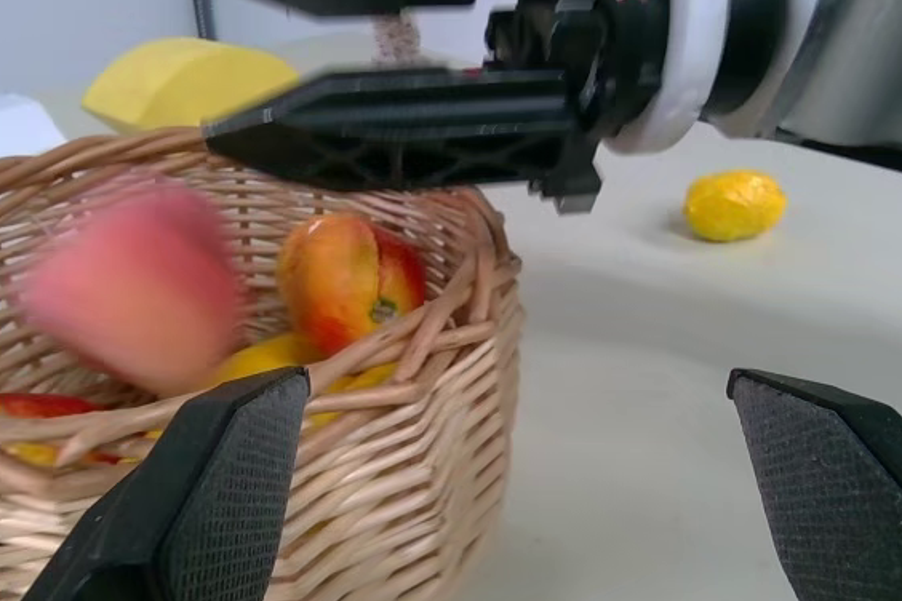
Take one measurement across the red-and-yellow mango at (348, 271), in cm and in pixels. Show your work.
Physical size: about 4.9 cm
Edges: (285, 307), (402, 241)
Apparent size = sqrt((402 - 285)^2 + (307 - 241)^2) = 134 px
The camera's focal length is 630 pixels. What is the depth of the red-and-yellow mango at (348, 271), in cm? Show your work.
Depth = focal length * physical size / apparent size = 630 * 4.9 / 134 = 23.0 cm
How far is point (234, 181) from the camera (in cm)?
26.8
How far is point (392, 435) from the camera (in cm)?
13.9
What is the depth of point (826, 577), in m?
0.078
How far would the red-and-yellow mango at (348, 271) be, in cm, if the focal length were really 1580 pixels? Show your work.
Depth = focal length * physical size / apparent size = 1580 * 4.9 / 134 = 57.8 cm
